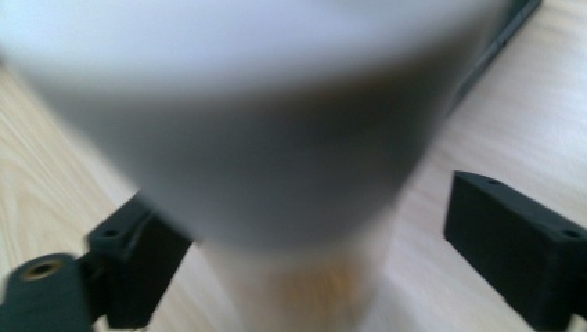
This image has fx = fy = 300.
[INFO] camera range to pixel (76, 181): 16.8 cm
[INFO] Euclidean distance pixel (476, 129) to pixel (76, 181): 23.0 cm
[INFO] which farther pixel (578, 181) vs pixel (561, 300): pixel (578, 181)
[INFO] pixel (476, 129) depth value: 17.2 cm
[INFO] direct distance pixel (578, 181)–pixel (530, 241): 12.2 cm
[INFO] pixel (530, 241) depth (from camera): 6.7 cm
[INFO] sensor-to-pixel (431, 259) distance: 13.2 cm
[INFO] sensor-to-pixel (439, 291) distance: 12.4 cm
